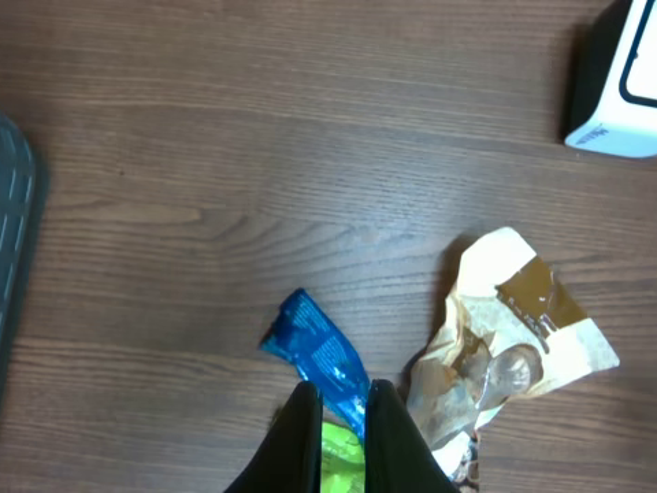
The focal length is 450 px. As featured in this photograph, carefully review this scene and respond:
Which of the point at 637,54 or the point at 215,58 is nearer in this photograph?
the point at 637,54

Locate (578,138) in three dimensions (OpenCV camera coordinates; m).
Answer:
(0.220, -0.095, 0.386)

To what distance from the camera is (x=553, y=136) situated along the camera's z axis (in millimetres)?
406

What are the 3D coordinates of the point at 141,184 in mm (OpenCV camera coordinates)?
(-162, -54, 387)

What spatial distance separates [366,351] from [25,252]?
30.3 cm

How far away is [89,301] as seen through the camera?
1.255ft

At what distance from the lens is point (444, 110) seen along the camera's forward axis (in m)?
0.40

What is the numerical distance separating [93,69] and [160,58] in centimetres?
5.8

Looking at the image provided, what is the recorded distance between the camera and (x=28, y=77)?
0.39 m

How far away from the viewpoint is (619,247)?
40.7cm

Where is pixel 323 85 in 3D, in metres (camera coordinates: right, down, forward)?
(-0.004, -0.144, 0.397)

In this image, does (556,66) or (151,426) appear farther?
(556,66)

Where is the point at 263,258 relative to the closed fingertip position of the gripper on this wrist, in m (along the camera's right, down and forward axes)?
(-0.058, -0.024, 0.296)

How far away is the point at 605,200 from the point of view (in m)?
0.41

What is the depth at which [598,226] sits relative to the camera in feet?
1.33

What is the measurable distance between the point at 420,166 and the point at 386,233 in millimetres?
68

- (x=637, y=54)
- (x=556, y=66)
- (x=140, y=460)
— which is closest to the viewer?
(x=637, y=54)

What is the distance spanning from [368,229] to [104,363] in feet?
0.84

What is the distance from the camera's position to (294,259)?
1.286ft

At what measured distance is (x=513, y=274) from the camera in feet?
1.19

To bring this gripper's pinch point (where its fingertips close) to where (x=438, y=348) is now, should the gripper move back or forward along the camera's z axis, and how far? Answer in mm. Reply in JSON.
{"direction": "forward", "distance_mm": 283}

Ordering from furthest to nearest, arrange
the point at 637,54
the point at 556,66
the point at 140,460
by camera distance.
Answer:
the point at 556,66 → the point at 140,460 → the point at 637,54

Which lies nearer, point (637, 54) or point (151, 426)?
point (637, 54)

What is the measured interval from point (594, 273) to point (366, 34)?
30.3 centimetres

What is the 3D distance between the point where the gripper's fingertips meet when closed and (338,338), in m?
0.28

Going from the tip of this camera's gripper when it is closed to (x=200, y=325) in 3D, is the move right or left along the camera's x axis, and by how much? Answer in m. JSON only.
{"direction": "left", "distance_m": 0.112}

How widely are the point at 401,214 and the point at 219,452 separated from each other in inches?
10.32
